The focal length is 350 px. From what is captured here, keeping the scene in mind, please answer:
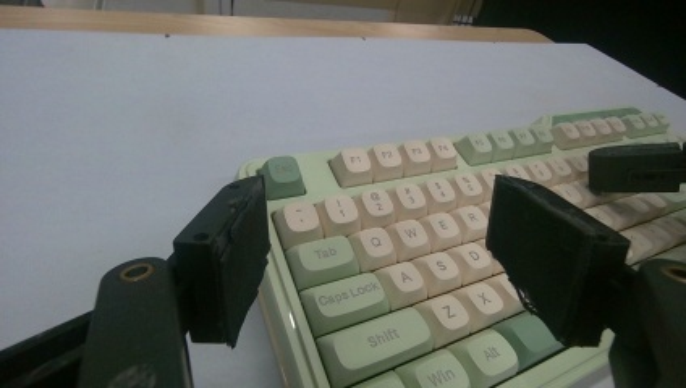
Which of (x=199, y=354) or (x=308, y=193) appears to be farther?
(x=308, y=193)

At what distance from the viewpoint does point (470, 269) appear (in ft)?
0.50

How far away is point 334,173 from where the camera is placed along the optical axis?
0.18 m

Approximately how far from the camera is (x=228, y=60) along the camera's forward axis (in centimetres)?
30.1

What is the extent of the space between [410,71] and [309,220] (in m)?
0.26

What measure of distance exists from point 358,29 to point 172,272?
44.4 centimetres

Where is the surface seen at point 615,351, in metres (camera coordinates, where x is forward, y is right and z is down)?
(0.064, 0.051, 0.029)

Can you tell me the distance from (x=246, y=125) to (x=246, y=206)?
0.566ft

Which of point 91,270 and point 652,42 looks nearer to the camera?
point 91,270

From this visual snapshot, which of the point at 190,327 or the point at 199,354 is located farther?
the point at 199,354

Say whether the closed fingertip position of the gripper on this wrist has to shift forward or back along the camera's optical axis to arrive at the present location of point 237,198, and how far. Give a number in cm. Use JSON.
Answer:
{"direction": "back", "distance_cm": 2.6}

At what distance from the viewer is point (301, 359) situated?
120mm

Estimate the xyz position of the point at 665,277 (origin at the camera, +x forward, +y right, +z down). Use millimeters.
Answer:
(61, 56, 15)

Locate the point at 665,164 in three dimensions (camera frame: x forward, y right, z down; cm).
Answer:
(18.1, 16.9, -1.5)

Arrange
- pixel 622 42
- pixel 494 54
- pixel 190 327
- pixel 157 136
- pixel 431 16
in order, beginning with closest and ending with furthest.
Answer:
1. pixel 190 327
2. pixel 157 136
3. pixel 494 54
4. pixel 622 42
5. pixel 431 16

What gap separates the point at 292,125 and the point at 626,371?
22.5cm

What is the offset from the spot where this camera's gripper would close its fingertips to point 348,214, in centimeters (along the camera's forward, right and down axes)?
(4.2, -0.7, 0.3)

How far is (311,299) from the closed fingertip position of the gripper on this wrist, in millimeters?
42

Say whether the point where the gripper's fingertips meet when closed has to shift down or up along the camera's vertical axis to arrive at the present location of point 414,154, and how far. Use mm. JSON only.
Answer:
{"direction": "up", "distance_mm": 28}

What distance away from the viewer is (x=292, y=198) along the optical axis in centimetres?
16.3

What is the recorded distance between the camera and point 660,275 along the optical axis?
61mm

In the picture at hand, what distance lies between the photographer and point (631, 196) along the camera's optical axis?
218 millimetres

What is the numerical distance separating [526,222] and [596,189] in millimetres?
157

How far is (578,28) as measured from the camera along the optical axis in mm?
994

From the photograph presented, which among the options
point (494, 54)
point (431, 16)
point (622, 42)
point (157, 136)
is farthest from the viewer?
point (431, 16)

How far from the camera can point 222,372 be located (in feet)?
0.44
